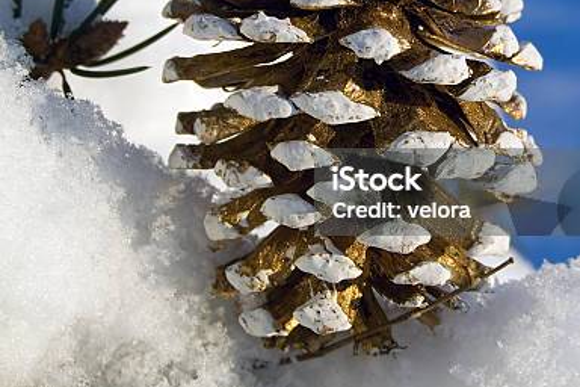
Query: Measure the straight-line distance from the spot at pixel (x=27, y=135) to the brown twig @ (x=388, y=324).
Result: approximately 5.5 centimeters
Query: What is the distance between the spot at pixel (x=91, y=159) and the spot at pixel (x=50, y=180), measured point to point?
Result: approximately 0.9 centimeters
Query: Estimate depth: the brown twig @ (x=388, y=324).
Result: approximately 19.4 centimeters
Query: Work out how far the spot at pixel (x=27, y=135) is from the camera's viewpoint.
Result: approximately 19.2 centimeters
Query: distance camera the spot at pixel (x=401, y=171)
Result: approximately 19.5 centimeters
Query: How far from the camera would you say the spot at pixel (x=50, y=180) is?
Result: approximately 19.0 centimeters
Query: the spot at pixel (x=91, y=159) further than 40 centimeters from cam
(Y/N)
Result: N
